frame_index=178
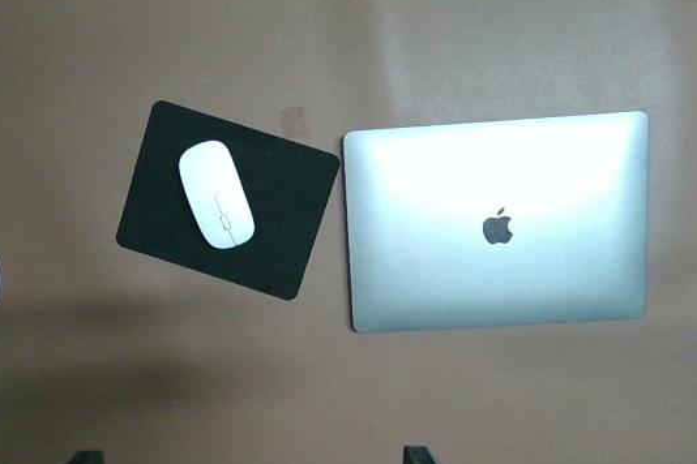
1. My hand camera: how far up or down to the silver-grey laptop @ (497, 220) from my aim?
up by 0.080 m
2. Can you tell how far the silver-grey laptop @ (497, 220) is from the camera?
roughly 0.517 m
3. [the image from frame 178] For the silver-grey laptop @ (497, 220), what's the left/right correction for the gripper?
right by 0.224 m
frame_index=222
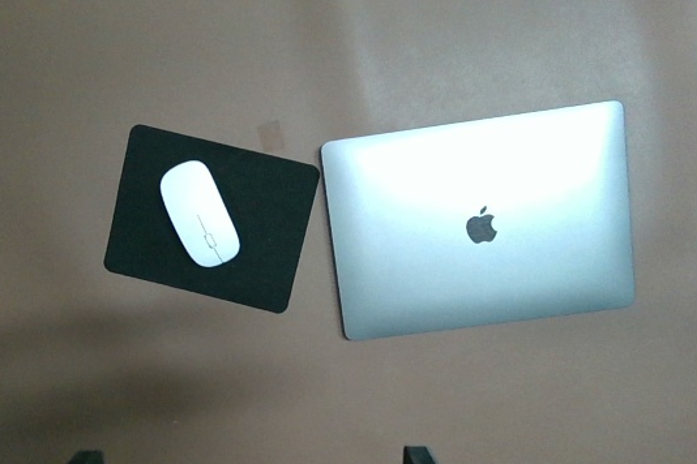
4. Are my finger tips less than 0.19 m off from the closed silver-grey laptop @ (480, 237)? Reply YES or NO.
NO
